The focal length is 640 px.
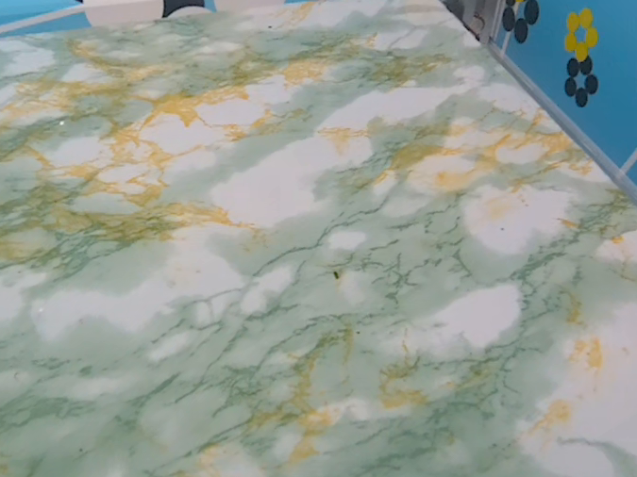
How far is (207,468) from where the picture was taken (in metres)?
0.209

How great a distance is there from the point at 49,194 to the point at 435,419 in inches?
7.82

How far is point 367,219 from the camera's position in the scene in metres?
0.294

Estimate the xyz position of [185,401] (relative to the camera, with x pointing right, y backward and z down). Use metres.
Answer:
(-0.046, -0.225, 0.053)

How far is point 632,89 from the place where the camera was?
380 millimetres

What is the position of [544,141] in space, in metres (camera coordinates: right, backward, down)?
(0.121, -0.340, -0.050)

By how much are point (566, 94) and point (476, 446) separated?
11.48 inches

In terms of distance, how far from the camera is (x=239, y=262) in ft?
0.894

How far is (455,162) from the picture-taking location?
12.82 inches

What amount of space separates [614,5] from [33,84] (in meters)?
0.348

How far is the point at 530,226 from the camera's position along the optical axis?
295mm

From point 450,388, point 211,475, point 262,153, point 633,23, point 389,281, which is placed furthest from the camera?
point 633,23

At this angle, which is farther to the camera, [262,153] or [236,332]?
[262,153]

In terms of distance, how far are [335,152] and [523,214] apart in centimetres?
9.6

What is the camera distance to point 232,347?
242mm

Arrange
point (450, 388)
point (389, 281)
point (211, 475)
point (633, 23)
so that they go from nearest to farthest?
point (211, 475) → point (450, 388) → point (389, 281) → point (633, 23)

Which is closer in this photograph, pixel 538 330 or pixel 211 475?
pixel 211 475

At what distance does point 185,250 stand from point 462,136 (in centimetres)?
16.1

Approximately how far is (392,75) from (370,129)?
0.183ft

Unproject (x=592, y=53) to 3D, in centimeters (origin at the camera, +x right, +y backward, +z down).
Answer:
(17.6, -40.7, -11.3)

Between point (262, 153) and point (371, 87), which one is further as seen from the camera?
point (371, 87)

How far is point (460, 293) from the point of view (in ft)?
0.874

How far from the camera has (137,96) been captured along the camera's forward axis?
355 mm
